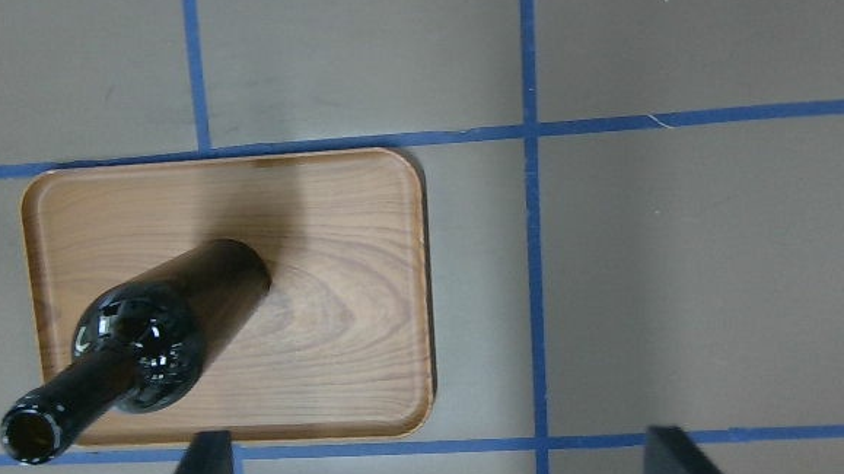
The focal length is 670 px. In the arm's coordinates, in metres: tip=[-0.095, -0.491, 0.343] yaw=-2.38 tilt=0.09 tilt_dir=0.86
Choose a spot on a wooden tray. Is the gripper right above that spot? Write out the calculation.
Wooden tray: at (330, 360)
Going straight down, the gripper lands at: (439, 227)
Error right in the picture ≈ -0.085 m
Error up in the picture ≈ -0.105 m
Picture right, in the arm's axes = (cos(yaw), sin(yaw)) = (cos(-2.38), sin(-2.38)) = (-0.724, -0.690)
Picture up, in the arm's axes = (-sin(yaw), cos(yaw)) = (0.690, -0.724)
Move = error right · picture right + error up · picture up = -0.085 · (-0.724, -0.690) + (-0.105) · (0.690, -0.724) = (-0.011, 0.135) m
Goal = tip + move = (-0.095, -0.491) + (-0.011, 0.135) = (-0.106, -0.356) m
Length of the move = √((-0.011)² + 0.135²) = 0.135 m
Lined up (within 0.02 m)? 0.135 ≥ 0.02, so no
